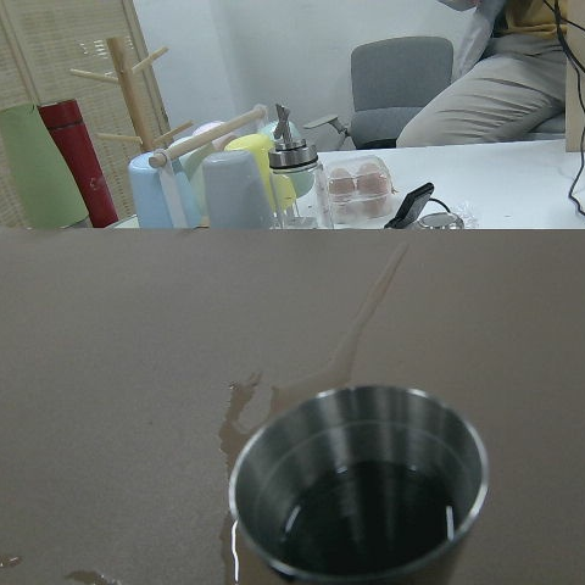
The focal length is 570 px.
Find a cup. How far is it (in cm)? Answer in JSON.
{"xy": [357, 488], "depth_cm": 12.7}
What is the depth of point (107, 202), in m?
0.818
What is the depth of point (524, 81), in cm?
127.8
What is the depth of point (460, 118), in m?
1.225
